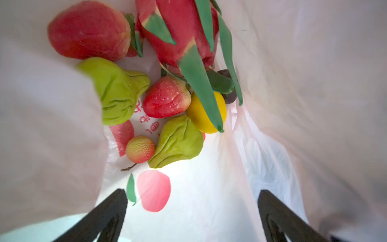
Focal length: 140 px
Input: How should I move — left/right, up/down — so the gripper aims at the strawberry at pixel (166, 97)?
Output: Left by 3.5 cm, then up by 2.9 cm.
Input: Relative to where the hand is now, is the small bumpy ball at pixel (139, 149) left or right?
Output: Left.
Input: in gripper-cam coordinates, is the red fruit at pixel (90, 29) an up move or a down move?
Output: Up.
Input: I need to know whether the dragon fruit at pixel (184, 31) is less than 34 cm from the hand's fingertips.
Output: Yes.
